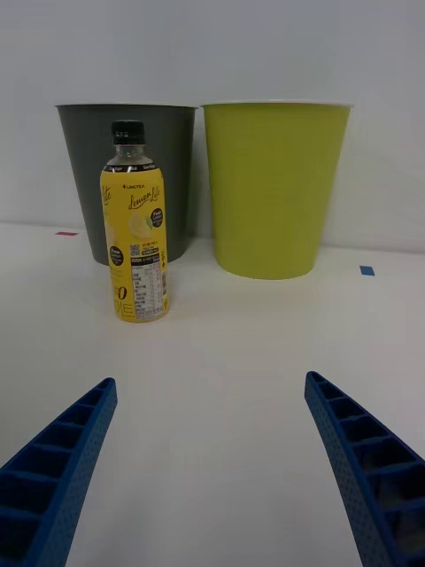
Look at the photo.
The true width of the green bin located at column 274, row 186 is 17.0 centimetres.
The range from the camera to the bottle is 34.3 centimetres.
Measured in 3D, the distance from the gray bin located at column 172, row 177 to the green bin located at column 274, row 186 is 14.8 centimetres.
